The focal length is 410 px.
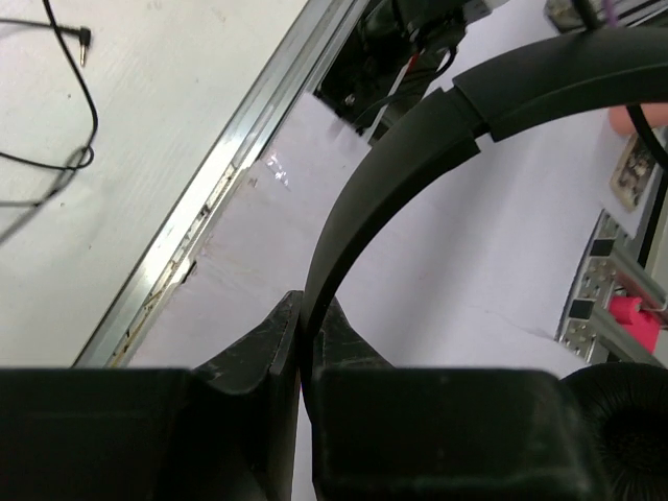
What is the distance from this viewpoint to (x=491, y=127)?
0.227 feet

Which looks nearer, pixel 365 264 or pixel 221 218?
pixel 221 218

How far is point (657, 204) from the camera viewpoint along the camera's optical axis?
2.442ft

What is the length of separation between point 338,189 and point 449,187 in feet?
0.517

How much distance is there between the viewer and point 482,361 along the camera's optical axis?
1.728ft

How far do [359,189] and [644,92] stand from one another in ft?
0.170

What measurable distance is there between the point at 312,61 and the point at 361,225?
1.274 ft

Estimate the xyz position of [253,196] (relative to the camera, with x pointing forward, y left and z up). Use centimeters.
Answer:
(38.6, 6.9, 5.4)

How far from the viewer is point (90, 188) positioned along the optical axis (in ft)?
1.070

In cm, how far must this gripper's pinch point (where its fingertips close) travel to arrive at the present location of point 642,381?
13.9

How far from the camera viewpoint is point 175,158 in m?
0.357

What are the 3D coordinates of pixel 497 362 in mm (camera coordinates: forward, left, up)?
(540, -227, -143)

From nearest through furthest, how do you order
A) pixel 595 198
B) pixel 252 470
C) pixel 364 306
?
1. pixel 252 470
2. pixel 364 306
3. pixel 595 198

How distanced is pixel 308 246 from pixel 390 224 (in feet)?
0.347

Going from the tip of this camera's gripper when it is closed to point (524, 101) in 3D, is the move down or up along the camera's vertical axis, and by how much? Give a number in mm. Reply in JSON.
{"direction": "up", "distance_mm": 42}

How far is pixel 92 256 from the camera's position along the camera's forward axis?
327 millimetres

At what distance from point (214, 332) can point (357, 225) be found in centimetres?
31.4

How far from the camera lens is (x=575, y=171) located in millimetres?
627

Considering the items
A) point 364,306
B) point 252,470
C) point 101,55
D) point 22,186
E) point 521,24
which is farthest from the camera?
point 521,24

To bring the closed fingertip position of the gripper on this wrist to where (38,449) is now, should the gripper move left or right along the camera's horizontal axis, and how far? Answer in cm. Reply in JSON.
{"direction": "left", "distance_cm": 1.6}

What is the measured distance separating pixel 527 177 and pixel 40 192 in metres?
0.570

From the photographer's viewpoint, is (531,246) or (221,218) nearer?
(221,218)

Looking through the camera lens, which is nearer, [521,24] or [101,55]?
[101,55]

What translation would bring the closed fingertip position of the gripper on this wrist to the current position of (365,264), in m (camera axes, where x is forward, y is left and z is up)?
(0.294, -0.048, 0.006)

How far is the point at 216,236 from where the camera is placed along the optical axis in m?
0.370

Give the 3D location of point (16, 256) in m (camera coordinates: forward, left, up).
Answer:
(0.303, 0.232, -0.001)

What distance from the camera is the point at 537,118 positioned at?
0.223 feet
